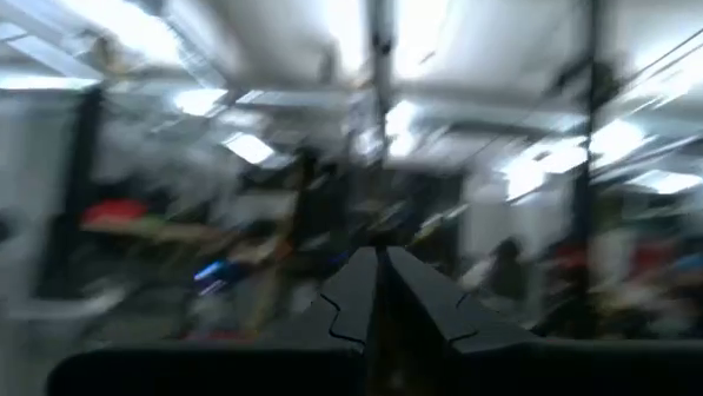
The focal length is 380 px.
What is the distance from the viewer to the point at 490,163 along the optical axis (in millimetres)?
3858

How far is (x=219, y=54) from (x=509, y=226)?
3.036 m

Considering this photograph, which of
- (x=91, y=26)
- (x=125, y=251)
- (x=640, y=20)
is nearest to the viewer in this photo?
(x=640, y=20)

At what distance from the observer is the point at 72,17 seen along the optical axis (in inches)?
108.36

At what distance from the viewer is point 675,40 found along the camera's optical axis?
2444 mm

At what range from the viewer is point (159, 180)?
354.7cm

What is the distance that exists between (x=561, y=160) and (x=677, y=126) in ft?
3.007

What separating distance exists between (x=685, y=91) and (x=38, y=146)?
17.533 ft

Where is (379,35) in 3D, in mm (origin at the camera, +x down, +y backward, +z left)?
(-1156, -2717, -202)

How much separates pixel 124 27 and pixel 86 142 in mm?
1201

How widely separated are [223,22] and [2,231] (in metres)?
2.620

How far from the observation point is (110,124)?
3.508m

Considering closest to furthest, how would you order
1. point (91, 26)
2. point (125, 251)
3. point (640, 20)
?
point (640, 20)
point (91, 26)
point (125, 251)

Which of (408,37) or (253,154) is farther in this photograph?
(253,154)

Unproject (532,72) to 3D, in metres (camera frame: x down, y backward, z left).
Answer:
(-0.966, -2.919, -1.396)

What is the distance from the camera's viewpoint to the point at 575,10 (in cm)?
240.4

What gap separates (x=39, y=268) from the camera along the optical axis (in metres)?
3.224

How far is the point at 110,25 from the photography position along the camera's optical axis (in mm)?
2797

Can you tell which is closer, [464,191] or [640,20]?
[640,20]

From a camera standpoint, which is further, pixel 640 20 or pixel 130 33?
pixel 130 33

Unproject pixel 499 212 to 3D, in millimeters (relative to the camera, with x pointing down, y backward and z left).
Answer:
(145, -3750, -1459)

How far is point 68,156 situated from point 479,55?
140.08 inches

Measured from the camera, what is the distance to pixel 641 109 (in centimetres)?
294.5
